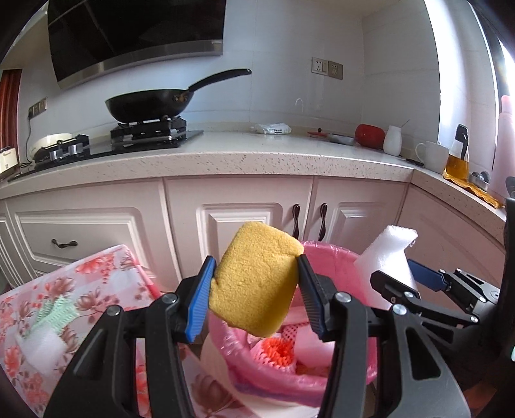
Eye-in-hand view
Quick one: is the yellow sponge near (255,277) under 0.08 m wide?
yes

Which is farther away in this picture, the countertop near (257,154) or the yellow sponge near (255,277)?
the countertop

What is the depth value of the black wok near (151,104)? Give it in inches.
16.9 in

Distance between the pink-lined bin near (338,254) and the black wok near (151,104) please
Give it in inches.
22.2 in

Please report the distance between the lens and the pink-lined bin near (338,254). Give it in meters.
0.293 m

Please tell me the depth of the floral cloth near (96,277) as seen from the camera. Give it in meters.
0.276 m

